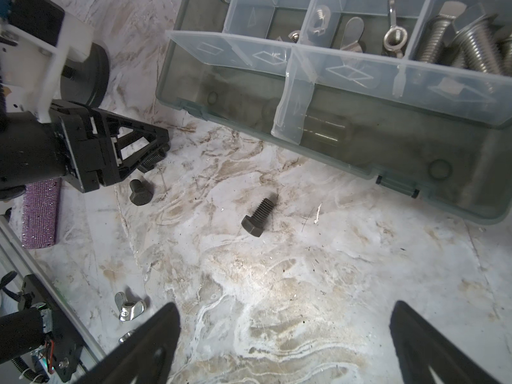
on the wrist cam picture how far up or down is the silver screw seen at 474,37 from where the fingers aim
(Unit: m)
0.107 up
distance gripper fingertips→the black screw seen at 252,224 (m)? Just the number.
0.116
Compared with the jaws, is the silver screw seen at 474,37 on the left or the right?
right
how far in front of the tool tip is the silver screw seen at 474,37, along the approach
(Unit: m) Just the number.
0.097
